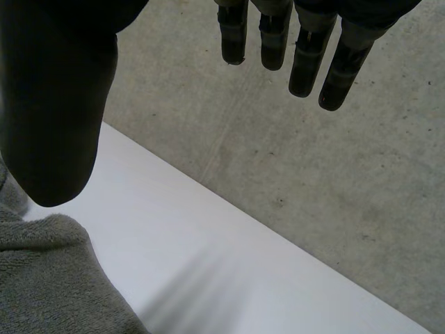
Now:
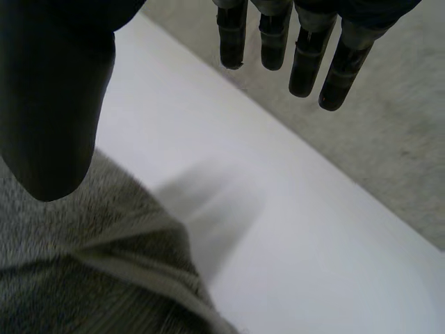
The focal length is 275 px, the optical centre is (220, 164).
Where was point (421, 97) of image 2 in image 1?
[365, 189]
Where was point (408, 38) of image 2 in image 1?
[343, 146]
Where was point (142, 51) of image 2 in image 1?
[128, 175]
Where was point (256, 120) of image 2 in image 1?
[233, 222]
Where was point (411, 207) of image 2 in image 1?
[383, 284]
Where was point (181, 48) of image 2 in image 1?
[160, 162]
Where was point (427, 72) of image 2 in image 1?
[364, 170]
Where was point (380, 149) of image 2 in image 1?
[344, 234]
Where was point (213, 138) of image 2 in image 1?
[197, 251]
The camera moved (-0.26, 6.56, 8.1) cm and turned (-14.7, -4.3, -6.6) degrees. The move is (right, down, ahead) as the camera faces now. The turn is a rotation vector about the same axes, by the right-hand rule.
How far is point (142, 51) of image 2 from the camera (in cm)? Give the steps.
In image 1: (128, 175)
Lens distortion: small
Corrected for the turn = (128, 175) rotated by (14.7, 4.3, 6.6) degrees = (152, 94)
Disparity in y = 94 - 51 = 43 px
Pixels from centre = 94 - 164 = -70 px
Depth = (focal length * move down - pixels from centre * move ahead) / disparity = (275 * 6.56 - (-70) * 8.1) / 43 = (1804 - (-567)) / 43 = 2371 / 43 = 55.1 cm
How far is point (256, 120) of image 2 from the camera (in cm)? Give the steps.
In image 1: (233, 222)
Lens distortion: small
Corrected for the turn = (233, 222) rotated by (14.7, 4.3, 6.6) degrees = (251, 153)
Disparity in y = 153 - 120 = 33 px
Pixels from centre = 153 - 164 = -11 px
Depth = (focal length * move down - pixels from centre * move ahead) / disparity = (275 * 6.56 - (-11) * 8.1) / 33 = (1804 - (-89.1)) / 33 = 1893.1 / 33 = 57.4 cm
